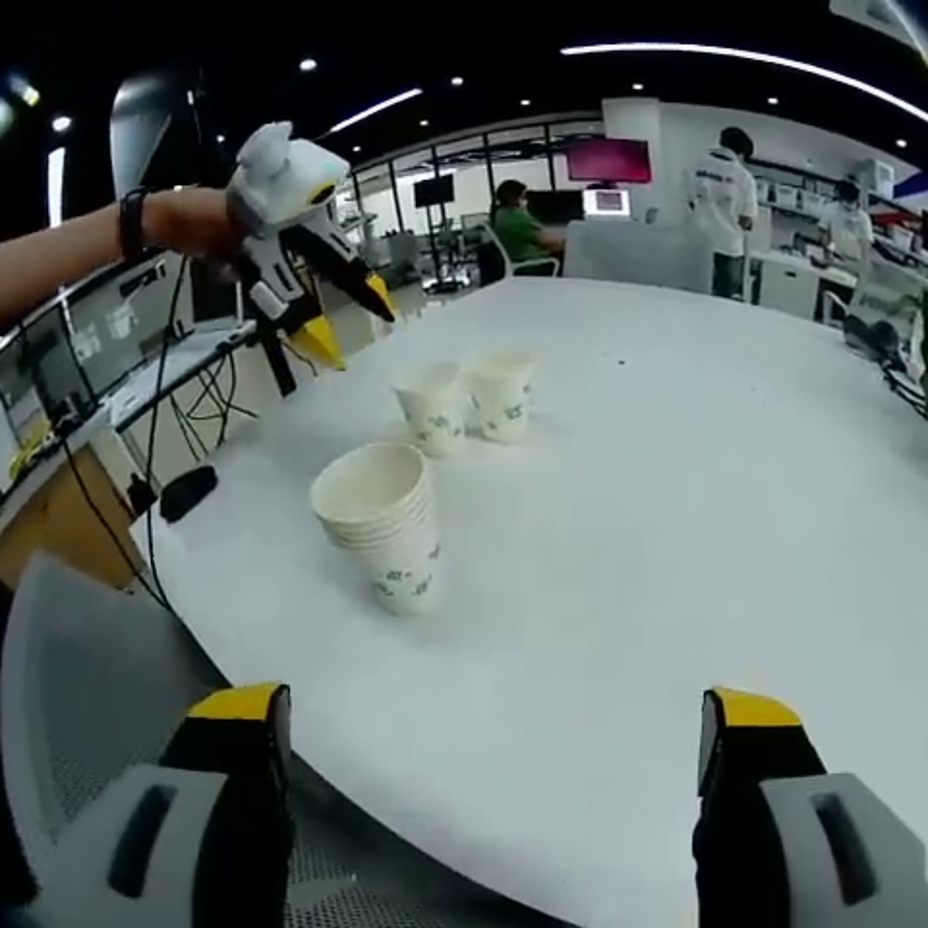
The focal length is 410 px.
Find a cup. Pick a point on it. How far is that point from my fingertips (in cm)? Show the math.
Where the fingertips would meet: pixel (528, 657), depth ~ 12.8 cm
Cup: pixel (501, 376), depth ~ 37.7 cm
Ahead = object depth - fingertip depth = 37.7 - 12.8 = 24.9 cm
Right of the fingertips ~ -0.5 cm
Down from the fingertips ~ -16.5 cm
Distance = sqrt(ahead**2 + right**2 + down**2) = sqrt(24.9**2 + (-0.5)**2 + (-16.5)**2) = 29.9 cm
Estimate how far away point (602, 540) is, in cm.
31.6
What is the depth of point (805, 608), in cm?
23.3
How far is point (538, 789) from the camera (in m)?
0.180
